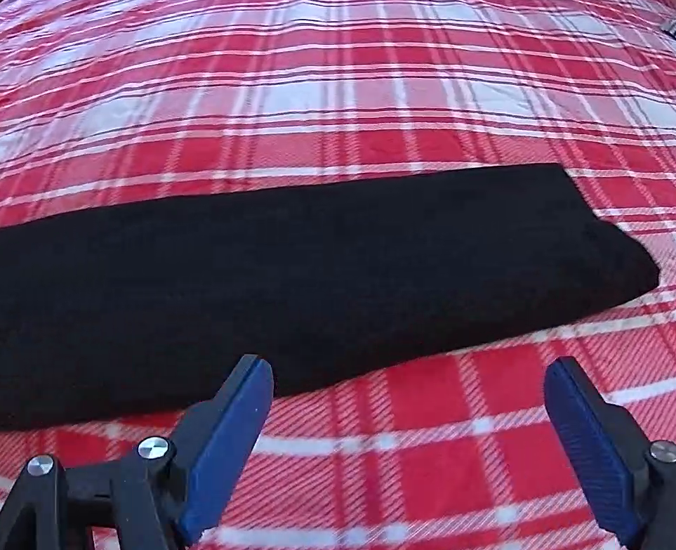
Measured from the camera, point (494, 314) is 20.0 centimeters away.
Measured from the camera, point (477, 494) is 14.3 centimeters away.
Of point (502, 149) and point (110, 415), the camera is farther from point (502, 149).
